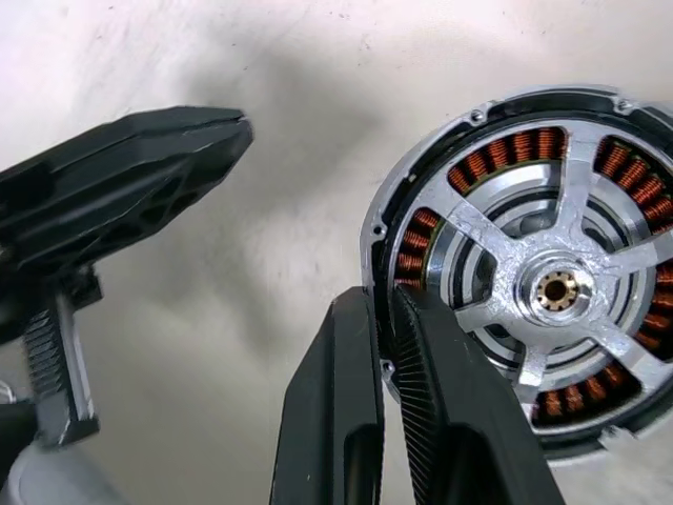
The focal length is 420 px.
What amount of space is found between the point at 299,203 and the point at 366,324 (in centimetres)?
10.6

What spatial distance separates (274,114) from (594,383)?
5.91 inches

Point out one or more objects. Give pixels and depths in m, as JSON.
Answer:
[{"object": "silver spoked rotor", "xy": [554, 289], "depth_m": 0.088}, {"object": "motor housing", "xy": [526, 274], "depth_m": 0.089}]

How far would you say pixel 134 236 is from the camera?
0.12 metres

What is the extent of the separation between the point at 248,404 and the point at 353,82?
0.14 metres

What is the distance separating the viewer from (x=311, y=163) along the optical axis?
173 mm

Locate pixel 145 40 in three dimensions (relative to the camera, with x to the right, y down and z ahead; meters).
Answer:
(-0.092, -0.105, 0.203)

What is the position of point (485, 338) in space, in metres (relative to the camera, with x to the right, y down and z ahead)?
(0.036, 0.020, 0.096)

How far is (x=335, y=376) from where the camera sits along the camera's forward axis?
65 mm

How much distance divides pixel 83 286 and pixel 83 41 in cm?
15.2

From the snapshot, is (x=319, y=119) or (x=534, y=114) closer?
(x=534, y=114)

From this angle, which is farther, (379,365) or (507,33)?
(507,33)

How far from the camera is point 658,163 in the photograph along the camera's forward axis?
85mm

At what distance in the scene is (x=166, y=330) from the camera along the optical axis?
7.66 inches

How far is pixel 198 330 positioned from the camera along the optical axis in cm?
19.0

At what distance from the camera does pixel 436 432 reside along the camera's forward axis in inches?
2.37

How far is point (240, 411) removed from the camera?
18.5 centimetres

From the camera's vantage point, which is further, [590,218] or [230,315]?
[230,315]
